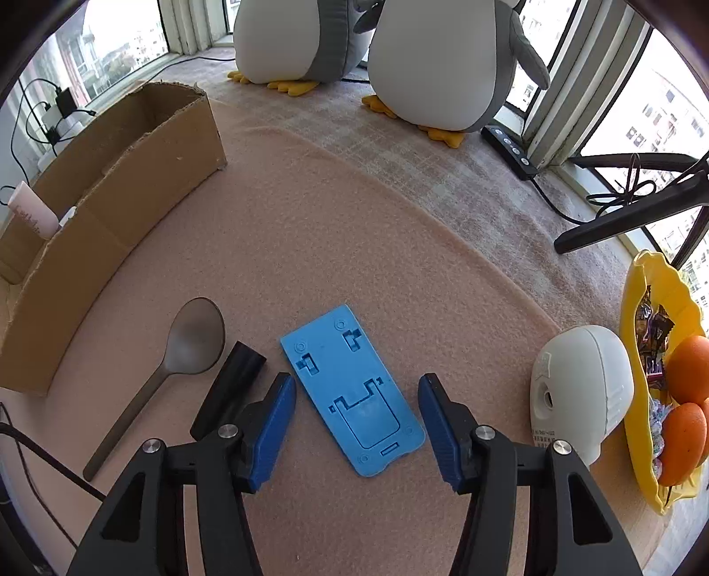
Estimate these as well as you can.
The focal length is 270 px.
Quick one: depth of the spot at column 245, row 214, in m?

That's 0.156 m.

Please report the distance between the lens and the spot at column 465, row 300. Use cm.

Close to 14.4 cm.

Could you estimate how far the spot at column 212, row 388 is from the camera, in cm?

Looks like 10.9 cm.

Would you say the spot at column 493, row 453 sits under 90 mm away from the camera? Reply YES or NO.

YES

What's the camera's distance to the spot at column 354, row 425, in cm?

Somewhere near 11.4 cm.

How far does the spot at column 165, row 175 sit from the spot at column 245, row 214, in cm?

6.4 cm or so.

